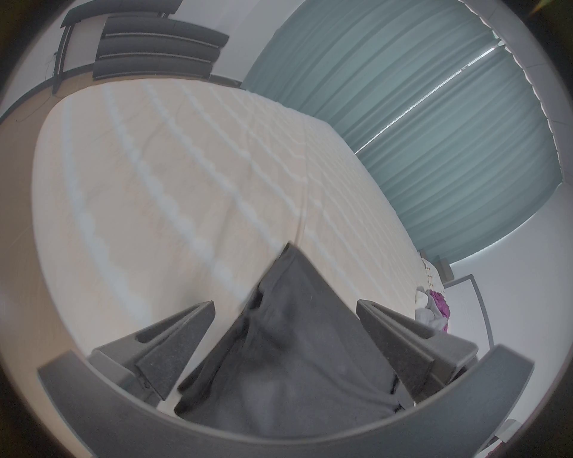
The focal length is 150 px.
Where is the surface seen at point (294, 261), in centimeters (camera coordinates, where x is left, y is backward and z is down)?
(-1.0, -19.0, 4.1)

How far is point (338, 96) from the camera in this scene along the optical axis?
3.750ft

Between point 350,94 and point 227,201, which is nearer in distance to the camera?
point 227,201

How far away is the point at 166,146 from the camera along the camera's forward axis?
0.502ft

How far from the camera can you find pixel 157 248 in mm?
109

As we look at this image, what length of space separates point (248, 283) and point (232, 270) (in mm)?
21

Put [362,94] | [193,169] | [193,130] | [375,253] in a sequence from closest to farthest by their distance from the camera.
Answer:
1. [193,169]
2. [193,130]
3. [375,253]
4. [362,94]

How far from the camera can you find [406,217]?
1.391 meters

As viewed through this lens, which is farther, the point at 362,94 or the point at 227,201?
the point at 362,94

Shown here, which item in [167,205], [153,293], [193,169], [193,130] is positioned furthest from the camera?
[193,130]

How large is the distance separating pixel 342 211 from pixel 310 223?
0.484 ft

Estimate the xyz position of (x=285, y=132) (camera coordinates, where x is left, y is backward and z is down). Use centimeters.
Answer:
(0.2, -39.1, -26.9)

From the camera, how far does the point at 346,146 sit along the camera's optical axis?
997 millimetres

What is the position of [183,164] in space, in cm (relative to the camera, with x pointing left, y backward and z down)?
(12.5, -16.0, -7.9)

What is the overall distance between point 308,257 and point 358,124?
1.545 meters

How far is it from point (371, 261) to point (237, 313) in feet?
1.145

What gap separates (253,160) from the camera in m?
0.248

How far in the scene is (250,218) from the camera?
0.189 metres

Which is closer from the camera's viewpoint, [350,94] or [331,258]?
[331,258]

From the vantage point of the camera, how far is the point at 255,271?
0.531 ft

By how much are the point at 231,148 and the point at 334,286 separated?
0.279 meters

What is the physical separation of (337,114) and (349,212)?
4.562 feet

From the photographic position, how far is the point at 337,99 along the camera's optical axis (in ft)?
3.802
